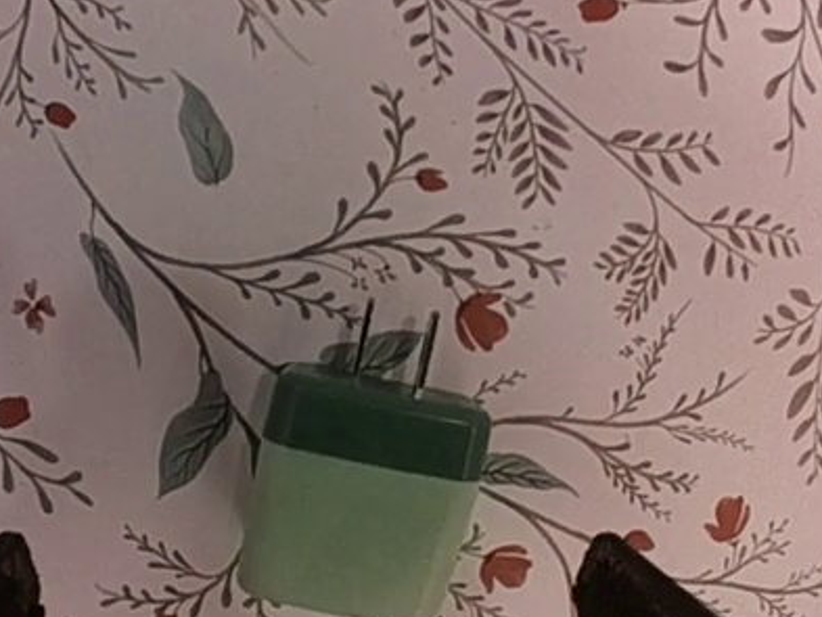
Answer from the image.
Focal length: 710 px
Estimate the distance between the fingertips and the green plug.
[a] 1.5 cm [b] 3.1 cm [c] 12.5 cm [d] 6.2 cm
b
